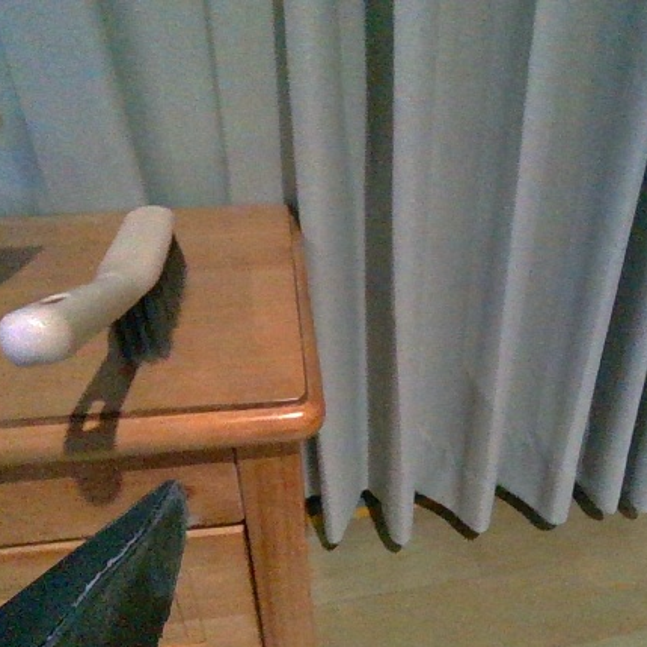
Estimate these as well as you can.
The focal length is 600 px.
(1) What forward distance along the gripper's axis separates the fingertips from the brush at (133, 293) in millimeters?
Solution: 238 mm.
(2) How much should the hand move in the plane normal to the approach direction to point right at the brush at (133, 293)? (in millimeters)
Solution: 146 mm to the left, then 62 mm down.
